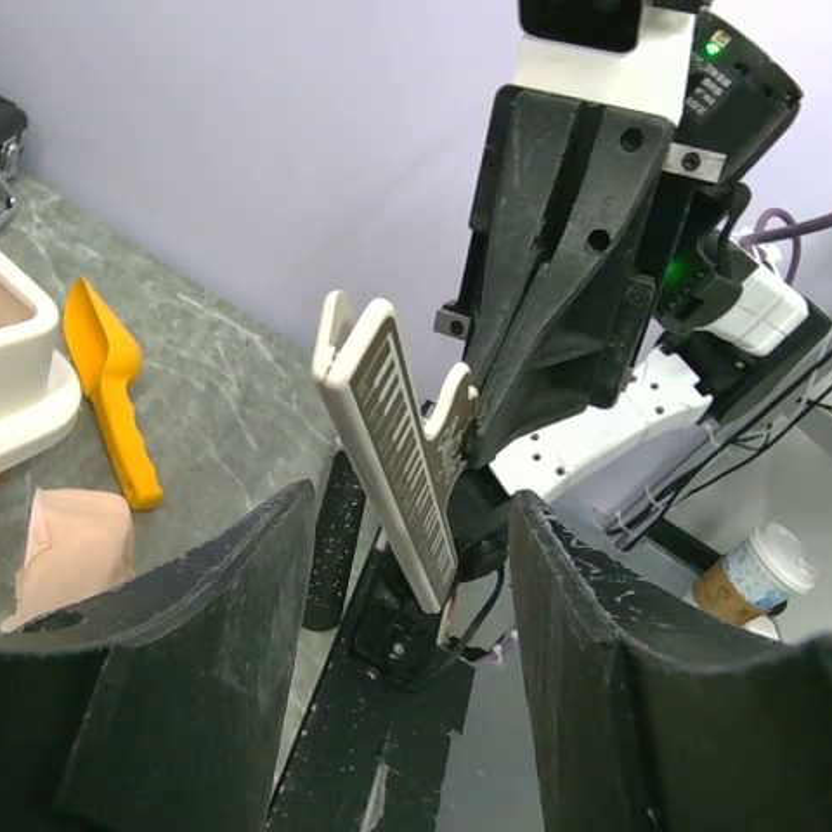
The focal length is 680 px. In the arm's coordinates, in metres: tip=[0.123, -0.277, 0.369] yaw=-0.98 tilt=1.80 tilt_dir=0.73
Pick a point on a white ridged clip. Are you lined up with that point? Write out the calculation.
White ridged clip: pixel (396, 455)
Where the gripper would land, going straight down: (408, 504)
Gap right in the image ≈ -0.009 m
Gap up in the image ≈ 0.000 m
Image right, in the arm's axes = (cos(yaw), sin(yaw)) = (cos(-0.98), sin(-0.98)) = (0.557, -0.830)
Image up, in the arm's axes = (-sin(yaw), cos(yaw)) = (0.830, 0.557)
Move = gap right × image right + gap up × image up = -0.009 × (0.557, -0.830) + 0.000 × (0.830, 0.557) = (-0.005, 0.007) m
New position = tip + move = (0.123, -0.277) + (-0.005, 0.007) = (0.118, -0.270) m
Distance to move = √((-0.005)² + 0.007²) = 0.009 m
Lined up (within 0.02 m)? 0.009 < 0.02, so yes
